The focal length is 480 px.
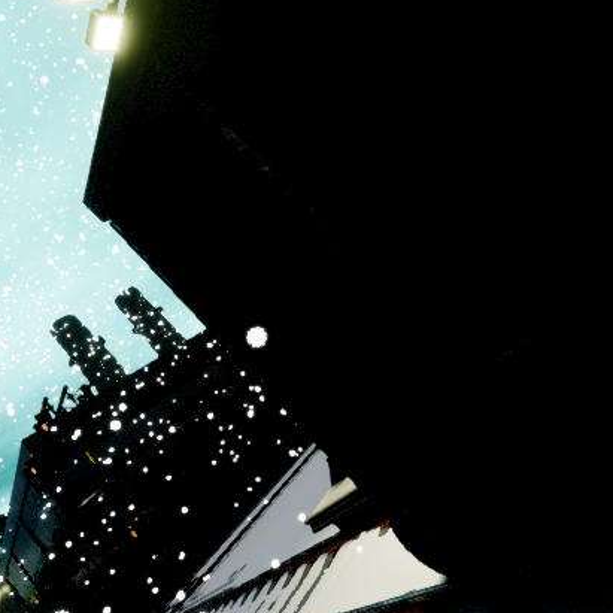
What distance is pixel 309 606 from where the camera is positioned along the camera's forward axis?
7410 millimetres

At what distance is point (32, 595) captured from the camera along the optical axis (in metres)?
38.7

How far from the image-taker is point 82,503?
22.4 m

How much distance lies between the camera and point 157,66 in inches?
126

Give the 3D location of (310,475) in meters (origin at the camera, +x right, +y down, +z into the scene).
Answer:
(0.12, 7.74, 21.61)

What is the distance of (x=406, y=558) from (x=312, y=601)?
97.9 inches

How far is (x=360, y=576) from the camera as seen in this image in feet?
21.7

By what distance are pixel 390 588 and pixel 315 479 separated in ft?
47.0

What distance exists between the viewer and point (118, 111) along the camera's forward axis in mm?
3541

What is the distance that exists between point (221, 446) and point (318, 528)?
86.7 ft

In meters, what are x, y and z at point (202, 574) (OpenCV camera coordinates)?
(-4.68, 11.93, 20.61)

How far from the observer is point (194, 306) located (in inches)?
148

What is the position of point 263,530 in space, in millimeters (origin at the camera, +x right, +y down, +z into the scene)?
(-1848, 9263, 19364)

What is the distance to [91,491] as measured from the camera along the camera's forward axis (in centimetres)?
2400

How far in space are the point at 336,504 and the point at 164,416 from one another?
2662 cm

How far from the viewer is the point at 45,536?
95.4 ft
